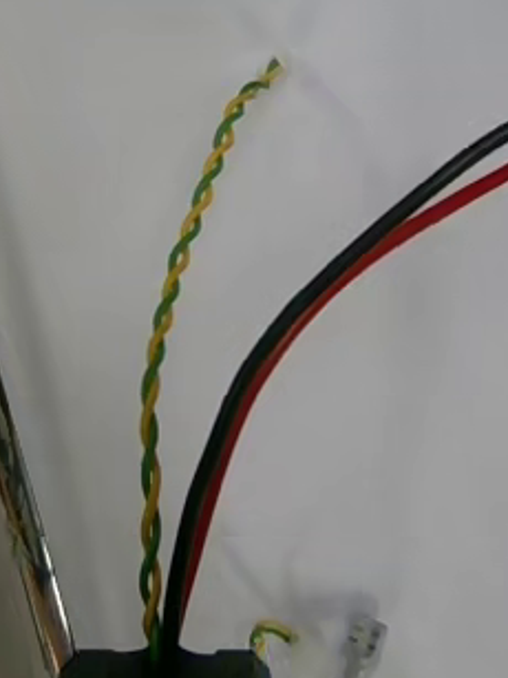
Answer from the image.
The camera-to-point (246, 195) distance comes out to 152 millimetres.
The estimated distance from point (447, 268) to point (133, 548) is 82 millimetres.
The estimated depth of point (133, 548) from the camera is 177 millimetres.
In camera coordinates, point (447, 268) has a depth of 158 millimetres.
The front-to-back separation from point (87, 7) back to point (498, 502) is 33 millimetres.
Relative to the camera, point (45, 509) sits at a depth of 174 millimetres.
